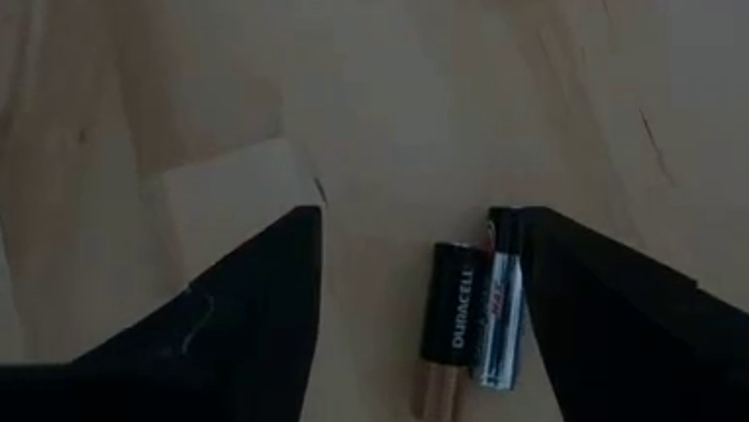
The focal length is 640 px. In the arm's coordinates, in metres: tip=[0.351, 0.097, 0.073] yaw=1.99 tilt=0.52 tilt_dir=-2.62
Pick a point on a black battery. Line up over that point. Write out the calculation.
Black battery: at (446, 328)
Going straight down, the gripper lands at: (413, 226)
Error right in the image ≈ 0.008 m
Error up in the image ≈ -0.028 m
Image right, in the arm's axes = (cos(yaw), sin(yaw)) = (cos(1.99), sin(1.99)) = (-0.407, 0.913)
Image up, in the arm's axes = (-sin(yaw), cos(yaw)) = (-0.913, -0.407)
Move = error right × image right + error up × image up = 0.008 × (-0.407, 0.913) + (-0.028) × (-0.913, -0.407) = (0.022, 0.019) m
Goal = tip + move = (0.351, 0.097) + (0.022, 0.019) = (0.373, 0.116) m
Distance to move = √(0.022² + 0.019²) = 0.029 m
Lined up before moving (within 0.02 m)? 0.029 ≥ 0.02, so no
